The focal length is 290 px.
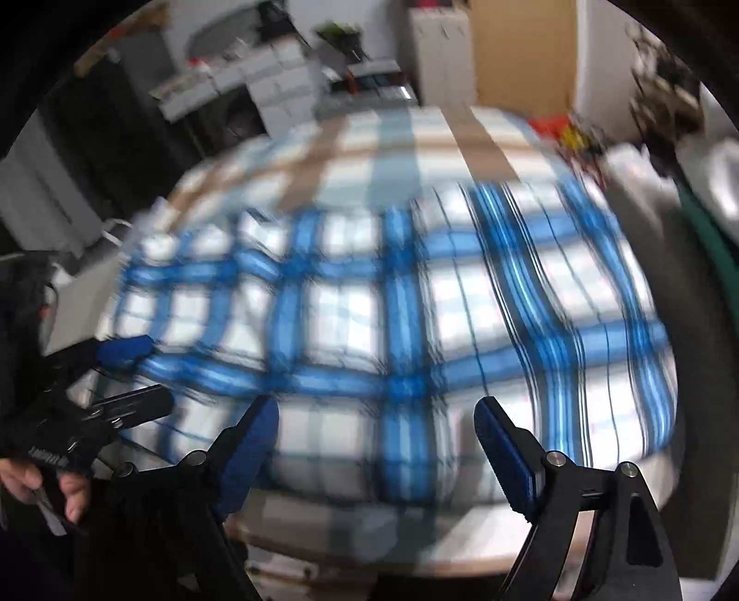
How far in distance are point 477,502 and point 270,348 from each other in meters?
0.16

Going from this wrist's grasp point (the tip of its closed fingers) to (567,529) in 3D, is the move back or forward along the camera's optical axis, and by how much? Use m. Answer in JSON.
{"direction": "back", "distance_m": 0.090}

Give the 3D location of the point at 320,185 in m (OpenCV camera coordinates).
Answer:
(-0.073, -0.171, 0.330)

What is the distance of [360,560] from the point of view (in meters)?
0.12

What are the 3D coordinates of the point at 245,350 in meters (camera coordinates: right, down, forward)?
(-0.093, 0.021, 0.186)

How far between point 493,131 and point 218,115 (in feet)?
5.69

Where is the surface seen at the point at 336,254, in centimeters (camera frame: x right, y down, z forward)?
(-3.3, -5.1, 21.9)

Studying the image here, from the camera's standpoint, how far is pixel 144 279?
0.767 feet

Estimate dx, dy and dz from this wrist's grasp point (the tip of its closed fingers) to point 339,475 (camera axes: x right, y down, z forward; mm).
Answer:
(-23, 53, 17)

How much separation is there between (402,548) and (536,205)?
0.27 m

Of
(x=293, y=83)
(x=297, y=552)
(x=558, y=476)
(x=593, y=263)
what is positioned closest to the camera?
(x=558, y=476)

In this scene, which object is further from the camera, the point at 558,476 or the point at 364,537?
the point at 364,537

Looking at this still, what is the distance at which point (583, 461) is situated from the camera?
0.385 feet

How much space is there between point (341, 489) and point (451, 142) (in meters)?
0.44

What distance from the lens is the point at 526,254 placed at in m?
0.19

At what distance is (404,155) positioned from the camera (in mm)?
345

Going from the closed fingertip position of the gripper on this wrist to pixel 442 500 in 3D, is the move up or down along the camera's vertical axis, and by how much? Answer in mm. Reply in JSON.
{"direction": "down", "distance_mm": 63}

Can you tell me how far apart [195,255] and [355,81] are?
115.0 cm

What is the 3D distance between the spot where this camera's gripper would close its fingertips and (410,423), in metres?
0.04

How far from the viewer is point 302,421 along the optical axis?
16.1 centimetres

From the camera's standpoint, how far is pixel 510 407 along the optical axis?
0.14 meters

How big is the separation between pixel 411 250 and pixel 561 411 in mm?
153

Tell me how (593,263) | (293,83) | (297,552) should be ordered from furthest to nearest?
(293,83) → (593,263) → (297,552)

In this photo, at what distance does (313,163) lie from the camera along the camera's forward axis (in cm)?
37.2

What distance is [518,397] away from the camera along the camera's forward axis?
14.5 cm

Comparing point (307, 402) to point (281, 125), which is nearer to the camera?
point (307, 402)

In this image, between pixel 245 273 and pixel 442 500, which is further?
pixel 245 273
